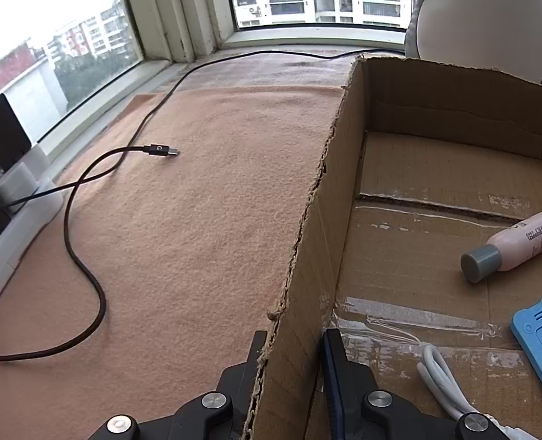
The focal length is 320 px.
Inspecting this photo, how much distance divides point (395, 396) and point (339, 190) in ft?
0.31

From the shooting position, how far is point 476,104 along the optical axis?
0.18 m

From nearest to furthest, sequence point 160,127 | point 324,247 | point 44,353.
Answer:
point 324,247 < point 44,353 < point 160,127

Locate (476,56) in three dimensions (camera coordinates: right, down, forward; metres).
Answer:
(0.204, -0.178, 0.244)

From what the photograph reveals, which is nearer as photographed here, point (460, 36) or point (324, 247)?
point (324, 247)

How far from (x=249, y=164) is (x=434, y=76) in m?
0.15

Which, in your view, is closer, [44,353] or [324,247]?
[324,247]

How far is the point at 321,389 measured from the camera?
11.1cm

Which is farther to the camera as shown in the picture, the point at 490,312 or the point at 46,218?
the point at 46,218

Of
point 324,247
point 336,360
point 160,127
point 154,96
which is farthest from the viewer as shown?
point 154,96

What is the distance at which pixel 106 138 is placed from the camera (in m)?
0.32

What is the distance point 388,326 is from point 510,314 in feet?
0.21

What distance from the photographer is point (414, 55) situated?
0.30 m

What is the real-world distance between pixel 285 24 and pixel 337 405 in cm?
52.6

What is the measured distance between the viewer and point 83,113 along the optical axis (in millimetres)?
346

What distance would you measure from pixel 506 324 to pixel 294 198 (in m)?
0.14

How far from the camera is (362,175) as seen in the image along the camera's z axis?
191 millimetres

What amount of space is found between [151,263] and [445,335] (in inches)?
6.44

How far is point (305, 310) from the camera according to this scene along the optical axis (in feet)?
0.31

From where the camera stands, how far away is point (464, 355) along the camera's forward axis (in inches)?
4.23

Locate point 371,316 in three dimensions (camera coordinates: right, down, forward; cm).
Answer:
(4.5, 4.3, 13.1)

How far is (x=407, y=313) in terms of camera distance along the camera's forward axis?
128mm

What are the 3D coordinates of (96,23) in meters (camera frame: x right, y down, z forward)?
(-0.255, -0.290, 0.338)
